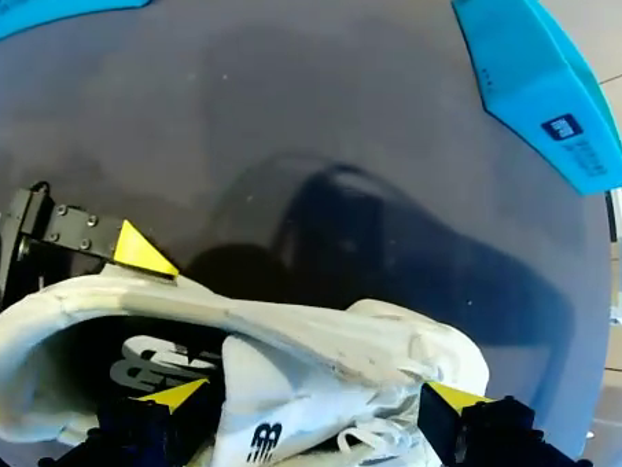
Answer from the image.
> Find the distance between point (290, 278) and the camera. Use mm. Format: JSON
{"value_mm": 188}
> Which is nearest the camera out of the tongue near (250, 423) and the insole near (154, 361)? Format: JSON
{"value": "tongue"}
> Depth reading at point (556, 187), in mm? Format: JSON
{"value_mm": 350}
> Depth estimate for point (192, 111), please. Use mm. Format: JSON
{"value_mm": 187}
> Quick one: depth of point (457, 184), in mm? Format: JSON
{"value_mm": 255}
> what depth is point (294, 88) at
Use mm. Format: JSON
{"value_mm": 216}
